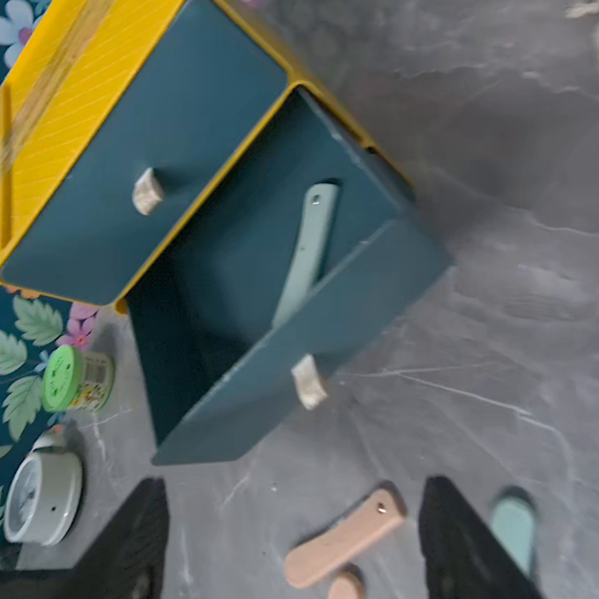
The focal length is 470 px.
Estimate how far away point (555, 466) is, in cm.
25.6
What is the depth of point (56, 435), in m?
0.560
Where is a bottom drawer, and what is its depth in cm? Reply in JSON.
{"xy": [227, 407], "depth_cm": 24.8}
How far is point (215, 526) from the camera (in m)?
0.389
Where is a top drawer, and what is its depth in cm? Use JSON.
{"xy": [208, 84], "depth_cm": 22.9}
